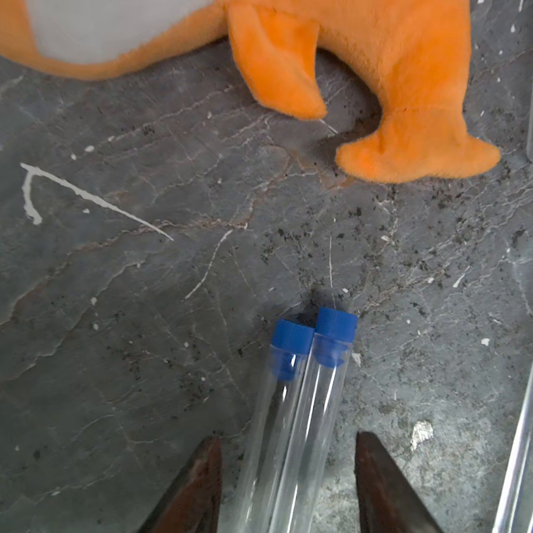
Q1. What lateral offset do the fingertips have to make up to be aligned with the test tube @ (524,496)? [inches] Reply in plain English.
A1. The side offset from the fingertips to the test tube @ (524,496) works out to 3.8 in right.

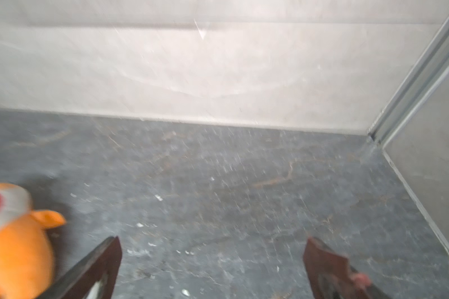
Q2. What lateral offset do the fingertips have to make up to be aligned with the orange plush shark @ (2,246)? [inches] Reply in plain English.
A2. The side offset from the fingertips to the orange plush shark @ (2,246) works out to 10.6 in left.

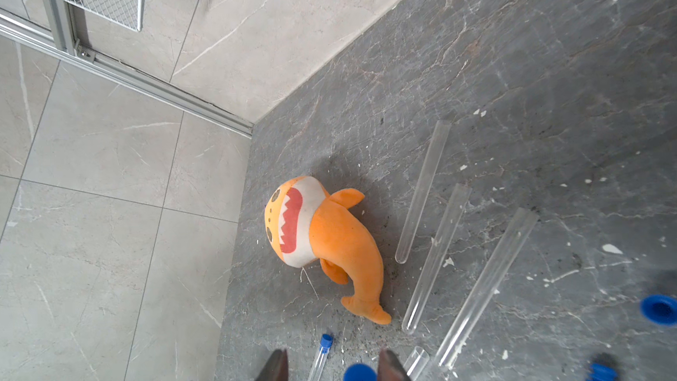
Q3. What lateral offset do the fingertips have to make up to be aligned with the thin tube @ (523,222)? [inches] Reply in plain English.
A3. The side offset from the fingertips to the thin tube @ (523,222) works out to 5.9 in right.

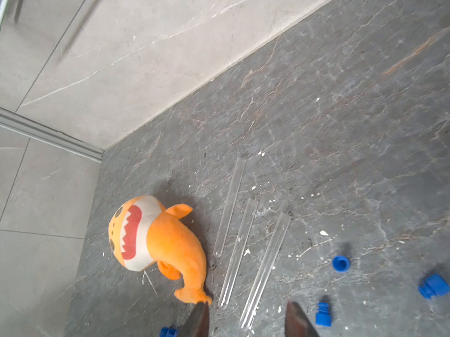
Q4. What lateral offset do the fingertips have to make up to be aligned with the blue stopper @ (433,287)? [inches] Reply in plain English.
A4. The side offset from the fingertips to the blue stopper @ (433,287) works out to 6.0 in right.

